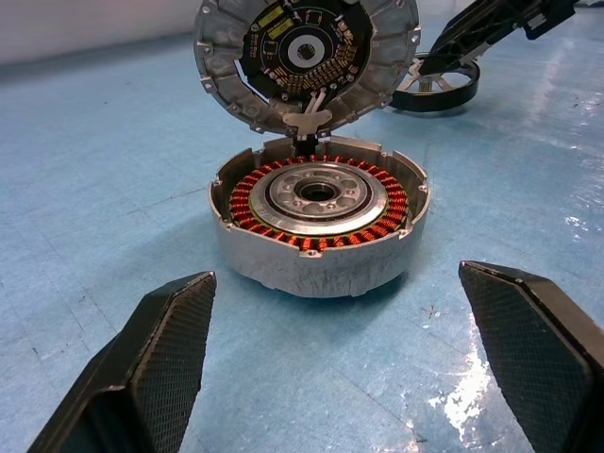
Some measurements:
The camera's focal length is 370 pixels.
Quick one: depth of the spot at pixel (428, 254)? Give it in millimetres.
176
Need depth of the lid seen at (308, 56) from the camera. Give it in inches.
6.5
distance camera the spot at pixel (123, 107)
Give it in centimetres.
30.6
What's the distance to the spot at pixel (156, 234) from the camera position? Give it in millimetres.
186
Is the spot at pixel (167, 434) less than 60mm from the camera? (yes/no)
no
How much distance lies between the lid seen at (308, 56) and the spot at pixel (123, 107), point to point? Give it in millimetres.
209
